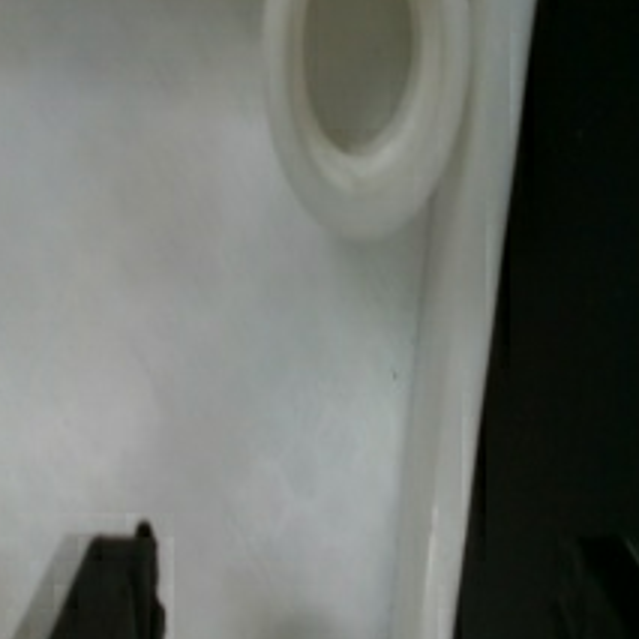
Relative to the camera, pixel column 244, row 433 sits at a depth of 12.5 cm.
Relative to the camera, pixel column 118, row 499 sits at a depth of 13.0 cm.
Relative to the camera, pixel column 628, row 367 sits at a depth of 11.9 cm.
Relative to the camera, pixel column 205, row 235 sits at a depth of 11.5 cm.
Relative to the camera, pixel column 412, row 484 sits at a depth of 12.0 cm.
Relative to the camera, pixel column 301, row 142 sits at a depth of 8.7 cm.
